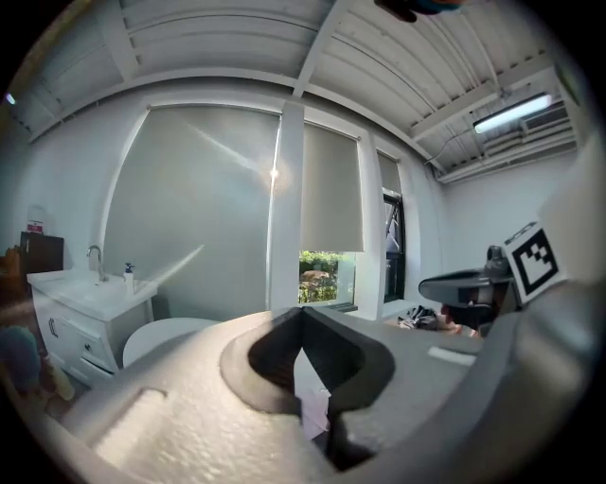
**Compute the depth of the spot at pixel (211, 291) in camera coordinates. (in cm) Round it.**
94 cm

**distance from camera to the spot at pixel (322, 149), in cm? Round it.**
138 cm

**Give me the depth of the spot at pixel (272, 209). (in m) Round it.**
1.08 m

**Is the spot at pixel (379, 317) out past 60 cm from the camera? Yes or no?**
yes

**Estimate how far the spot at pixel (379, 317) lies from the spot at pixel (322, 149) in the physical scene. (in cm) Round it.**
185 cm

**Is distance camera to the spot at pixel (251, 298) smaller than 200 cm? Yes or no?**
yes

